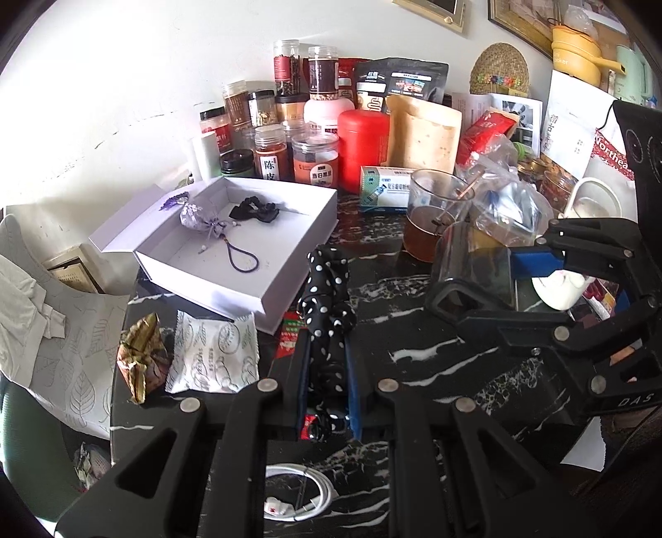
What's the depth of pixel 219,87 in this frame? A rough figure will do.
45 centimeters
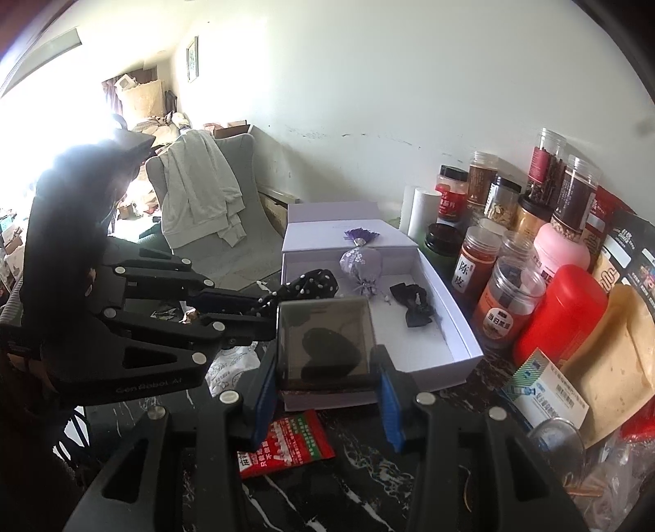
What's the depth of pixel 432,188 in this frame? A rough figure will do.
52 centimeters
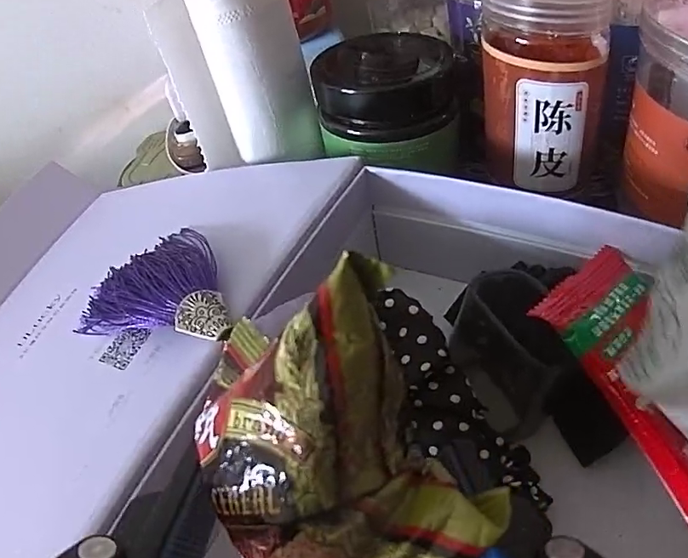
What's the depth of pixel 123,368 in this frame? A rough figure will do.
17 centimeters
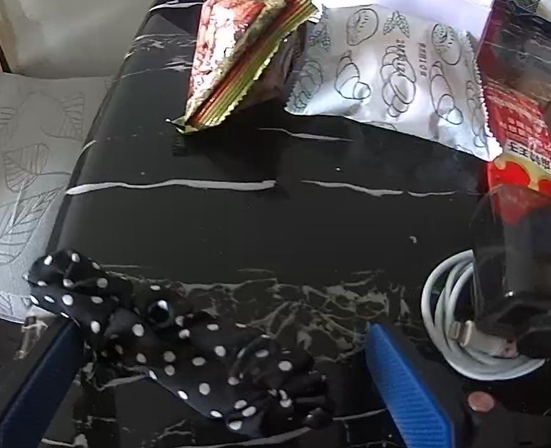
What's the depth of pixel 377,127 in this frame? A rough figure will do.
19 centimeters
